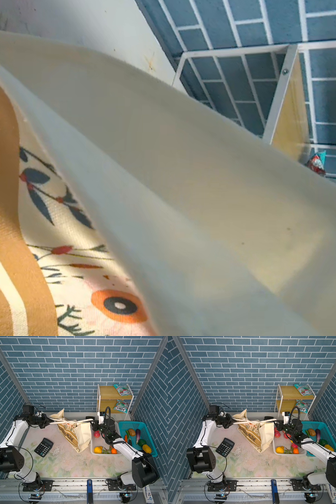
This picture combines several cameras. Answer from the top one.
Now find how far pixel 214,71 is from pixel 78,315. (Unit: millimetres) 562 millimetres or so.
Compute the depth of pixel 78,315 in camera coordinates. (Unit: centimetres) It's about 17.0 centimetres away.
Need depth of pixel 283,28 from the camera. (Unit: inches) It's roughly 22.1 inches from the lens.
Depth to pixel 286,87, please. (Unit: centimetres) Around 53.4 centimetres.
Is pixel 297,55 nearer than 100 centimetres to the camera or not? Yes.
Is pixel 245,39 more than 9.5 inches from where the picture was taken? Yes.
